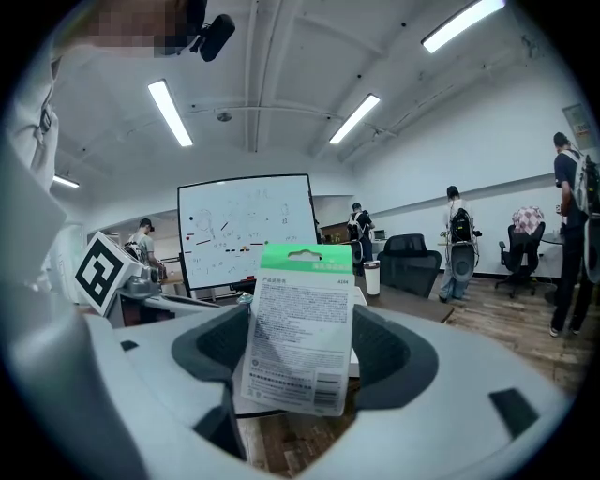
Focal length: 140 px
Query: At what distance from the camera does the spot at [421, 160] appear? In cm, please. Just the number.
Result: 199.8
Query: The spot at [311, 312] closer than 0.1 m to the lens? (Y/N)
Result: Y
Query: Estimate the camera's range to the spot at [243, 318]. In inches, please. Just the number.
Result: 3.1
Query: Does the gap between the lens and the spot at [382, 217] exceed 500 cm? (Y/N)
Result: N
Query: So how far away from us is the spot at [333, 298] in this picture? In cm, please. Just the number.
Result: 8.8
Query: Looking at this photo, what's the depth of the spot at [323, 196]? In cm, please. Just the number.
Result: 364.7
